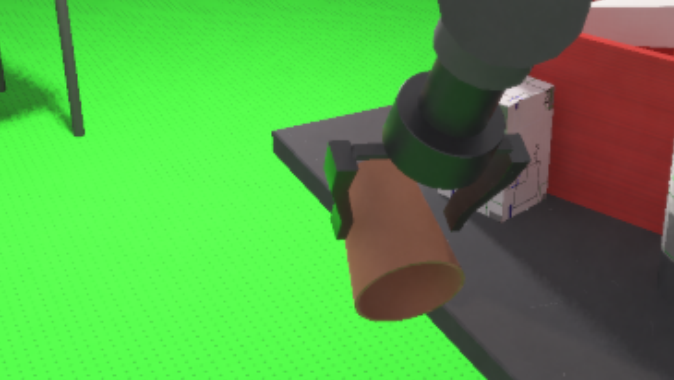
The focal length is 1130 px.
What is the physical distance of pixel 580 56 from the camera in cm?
102.7

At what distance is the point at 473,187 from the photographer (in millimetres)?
854

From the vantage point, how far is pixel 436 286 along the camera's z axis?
884 millimetres

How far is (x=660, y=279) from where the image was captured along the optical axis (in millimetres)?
954

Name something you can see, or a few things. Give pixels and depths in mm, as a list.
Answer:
- cup (396, 242): 828 mm

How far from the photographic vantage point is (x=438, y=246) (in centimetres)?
83.4

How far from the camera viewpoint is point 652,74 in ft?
3.228

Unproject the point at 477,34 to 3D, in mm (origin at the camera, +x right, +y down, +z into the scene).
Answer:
(80, -89, 643)

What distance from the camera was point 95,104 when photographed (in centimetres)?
287.1

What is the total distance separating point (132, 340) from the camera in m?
1.988
